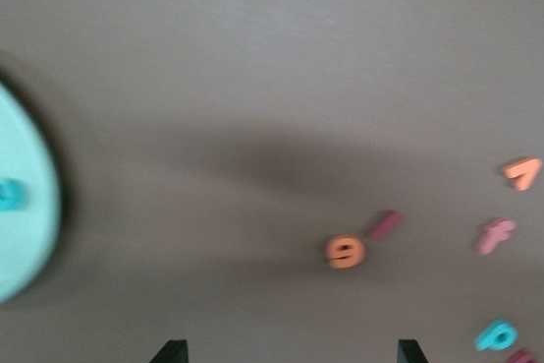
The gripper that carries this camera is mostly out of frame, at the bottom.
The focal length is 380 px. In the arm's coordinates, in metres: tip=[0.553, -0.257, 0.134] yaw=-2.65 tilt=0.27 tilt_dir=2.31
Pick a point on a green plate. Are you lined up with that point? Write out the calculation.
Green plate: at (25, 251)
Where the gripper would land: (291, 225)
Gap right in the image ≈ -0.188 m
Gap up in the image ≈ -0.004 m
Image right, in the arm's axes = (cos(yaw), sin(yaw)) = (cos(-2.65), sin(-2.65)) = (-0.882, -0.472)
Image up, in the arm's axes = (-sin(yaw), cos(yaw)) = (0.472, -0.882)
Move = gap right · image right + gap up · image up = -0.188 · (-0.882, -0.472) + (-0.004) · (0.472, -0.882) = (0.164, 0.092) m
Goal = tip + move = (0.553, -0.257) + (0.164, 0.092) = (0.717, -0.165) m
Distance to move = √(0.164² + 0.092²) = 0.188 m
Lined up (within 0.02 m)? 0.188 ≥ 0.02, so no
